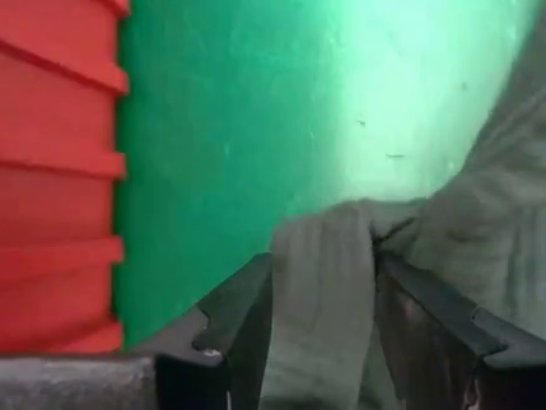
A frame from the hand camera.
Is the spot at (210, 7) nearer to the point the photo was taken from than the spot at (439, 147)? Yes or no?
no

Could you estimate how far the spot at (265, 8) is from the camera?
As far as I can tell, the spot at (265, 8) is 140 millimetres from the camera.

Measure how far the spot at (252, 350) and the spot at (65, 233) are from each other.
The segment joining the spot at (252, 350) and the spot at (65, 233) has a length of 93 millimetres.

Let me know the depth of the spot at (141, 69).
Measured from the camera, the spot at (141, 69) is 159 millimetres away.

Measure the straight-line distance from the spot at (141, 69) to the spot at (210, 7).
Between the spot at (141, 69) and the spot at (210, 7), the distance is 36 millimetres.

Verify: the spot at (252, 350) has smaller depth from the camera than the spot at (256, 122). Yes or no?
yes

